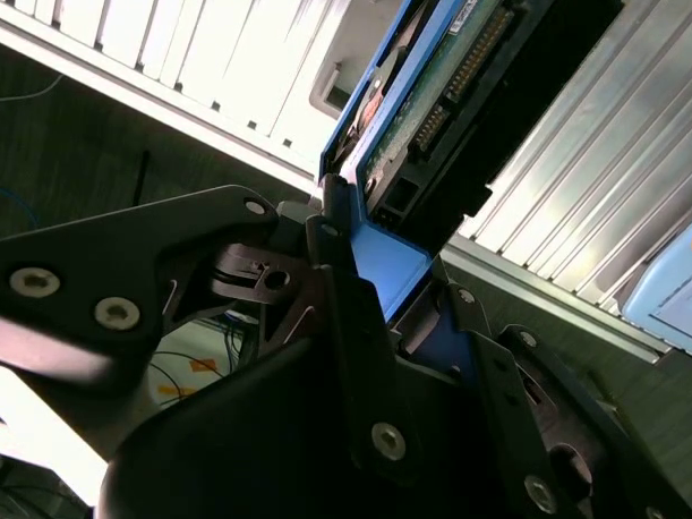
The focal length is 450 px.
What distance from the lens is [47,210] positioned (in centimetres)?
141.5

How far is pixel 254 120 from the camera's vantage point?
458 mm

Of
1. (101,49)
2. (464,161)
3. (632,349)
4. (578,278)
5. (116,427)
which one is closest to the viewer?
(116,427)

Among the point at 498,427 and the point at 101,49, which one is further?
the point at 101,49

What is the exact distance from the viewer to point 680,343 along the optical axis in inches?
22.08

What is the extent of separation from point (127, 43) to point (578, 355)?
1754mm

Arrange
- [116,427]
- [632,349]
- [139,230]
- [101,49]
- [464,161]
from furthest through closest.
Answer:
1. [632,349]
2. [101,49]
3. [464,161]
4. [139,230]
5. [116,427]

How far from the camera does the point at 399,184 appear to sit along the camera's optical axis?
128 mm

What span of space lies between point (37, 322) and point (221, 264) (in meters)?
0.05

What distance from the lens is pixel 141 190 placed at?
4.423 feet

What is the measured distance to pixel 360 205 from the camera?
5.57 inches

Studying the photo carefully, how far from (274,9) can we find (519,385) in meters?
0.42

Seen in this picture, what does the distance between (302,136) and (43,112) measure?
1.18 m

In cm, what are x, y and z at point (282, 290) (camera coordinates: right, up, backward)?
(-1.6, -0.8, -11.6)

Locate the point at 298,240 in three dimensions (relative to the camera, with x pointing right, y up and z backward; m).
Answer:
(-0.013, 0.005, -0.119)

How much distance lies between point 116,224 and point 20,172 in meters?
1.61

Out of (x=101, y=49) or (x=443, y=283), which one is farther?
(x=101, y=49)

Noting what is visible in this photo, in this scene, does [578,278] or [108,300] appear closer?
[108,300]

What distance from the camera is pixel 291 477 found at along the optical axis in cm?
6.1

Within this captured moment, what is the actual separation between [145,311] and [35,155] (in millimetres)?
1574

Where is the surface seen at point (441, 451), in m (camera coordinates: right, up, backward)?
(0.016, -0.033, -0.077)

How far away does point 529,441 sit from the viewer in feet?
0.27

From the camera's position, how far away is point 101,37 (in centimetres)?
42.0
